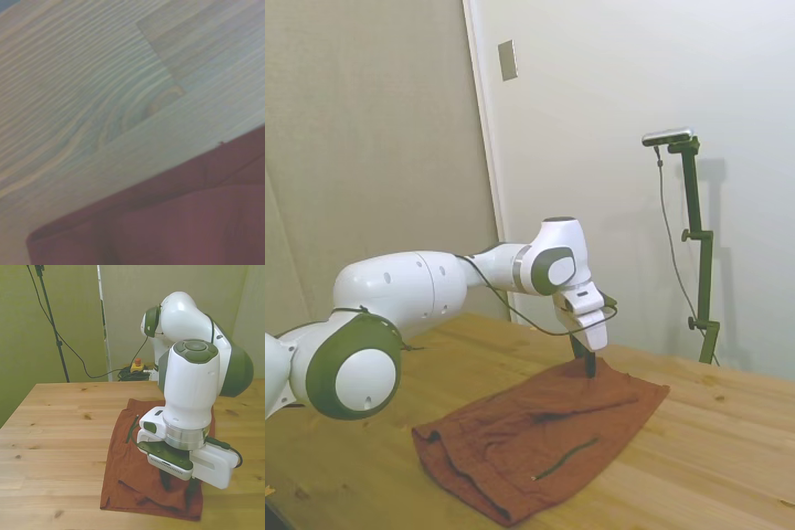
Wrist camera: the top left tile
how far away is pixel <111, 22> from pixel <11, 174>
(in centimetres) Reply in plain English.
About 9.2 centimetres apart.
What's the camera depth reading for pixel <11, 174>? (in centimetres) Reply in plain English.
The depth is 16.5 centimetres.
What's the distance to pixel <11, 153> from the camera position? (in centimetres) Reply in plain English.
The camera is 16.6 centimetres from pixel <11, 153>.
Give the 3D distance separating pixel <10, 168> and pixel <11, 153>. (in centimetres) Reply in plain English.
I'd say 0.8 centimetres.
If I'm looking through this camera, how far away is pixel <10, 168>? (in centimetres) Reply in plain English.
Close to 16.5 centimetres.
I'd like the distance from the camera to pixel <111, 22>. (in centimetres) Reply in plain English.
About 17.6 centimetres from the camera.
